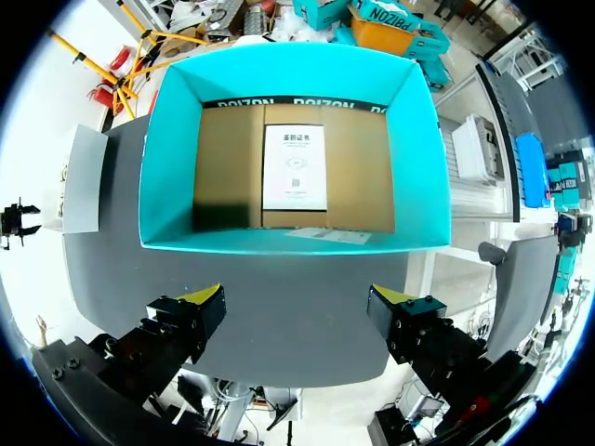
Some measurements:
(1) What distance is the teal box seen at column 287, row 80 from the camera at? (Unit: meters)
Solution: The depth at the teal box seen at column 287, row 80 is 0.270 meters.
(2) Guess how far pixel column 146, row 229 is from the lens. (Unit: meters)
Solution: The distance from the camera to pixel column 146, row 229 is 0.201 meters.
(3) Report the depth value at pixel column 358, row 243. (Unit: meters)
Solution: Looking through the camera, pixel column 358, row 243 is about 0.227 meters away.
